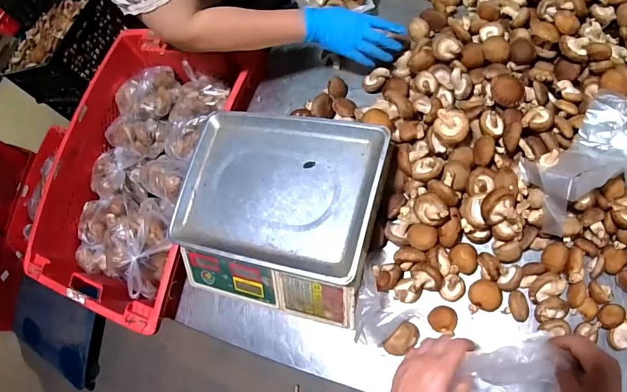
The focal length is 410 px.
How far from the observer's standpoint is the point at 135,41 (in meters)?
0.929

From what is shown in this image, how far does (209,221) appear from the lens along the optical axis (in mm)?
674

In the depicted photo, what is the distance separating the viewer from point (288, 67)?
3.060ft

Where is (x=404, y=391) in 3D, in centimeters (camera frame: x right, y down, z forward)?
(9.7, 21.8, 41.2)

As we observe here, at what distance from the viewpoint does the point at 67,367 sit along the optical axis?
68.26 inches

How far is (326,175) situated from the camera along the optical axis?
0.638 meters

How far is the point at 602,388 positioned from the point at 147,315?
74.3cm

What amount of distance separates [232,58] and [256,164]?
350 mm

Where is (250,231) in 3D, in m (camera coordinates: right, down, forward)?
(-0.099, 0.053, 0.641)

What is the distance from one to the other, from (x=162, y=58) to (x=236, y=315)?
0.647 metres

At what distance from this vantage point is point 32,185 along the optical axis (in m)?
1.754

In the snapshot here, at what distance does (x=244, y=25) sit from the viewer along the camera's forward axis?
65.8 cm

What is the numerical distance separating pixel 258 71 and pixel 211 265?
413 millimetres

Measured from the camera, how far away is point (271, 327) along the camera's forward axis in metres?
0.697

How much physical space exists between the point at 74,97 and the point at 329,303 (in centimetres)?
143.4

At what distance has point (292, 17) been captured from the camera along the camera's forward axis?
2.230 ft

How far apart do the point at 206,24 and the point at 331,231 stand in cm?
41.4

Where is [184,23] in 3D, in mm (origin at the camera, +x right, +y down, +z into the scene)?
(-232, -301, 641)
